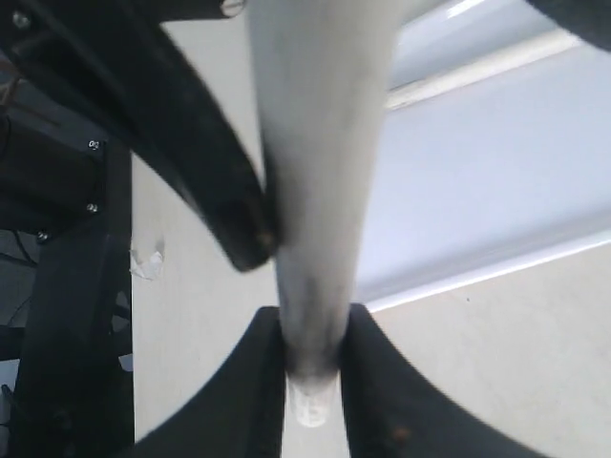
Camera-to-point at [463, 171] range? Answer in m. About 0.293 meters.
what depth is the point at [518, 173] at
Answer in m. About 0.276 meters.
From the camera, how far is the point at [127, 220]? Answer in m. About 0.438 meters.
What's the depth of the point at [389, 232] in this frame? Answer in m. About 0.305 meters.
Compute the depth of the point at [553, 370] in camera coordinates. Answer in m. About 0.236 meters.
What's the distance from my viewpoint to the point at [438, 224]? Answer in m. About 0.290 meters.
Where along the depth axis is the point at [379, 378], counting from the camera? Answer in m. About 0.082 meters.
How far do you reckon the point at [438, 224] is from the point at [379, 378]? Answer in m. About 0.220 meters.
